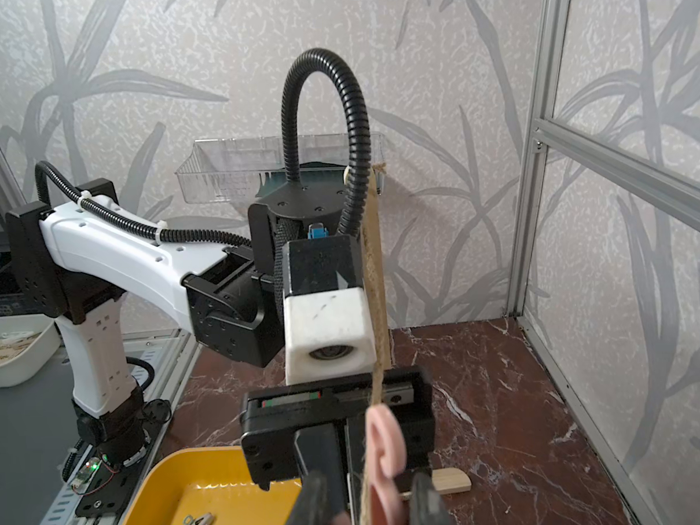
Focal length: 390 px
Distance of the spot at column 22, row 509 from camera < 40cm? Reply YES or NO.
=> NO
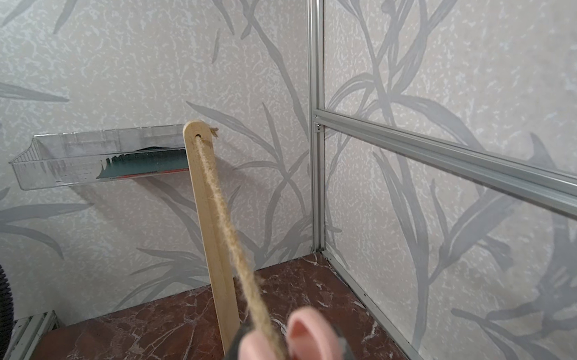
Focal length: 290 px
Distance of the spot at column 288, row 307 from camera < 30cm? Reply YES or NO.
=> NO
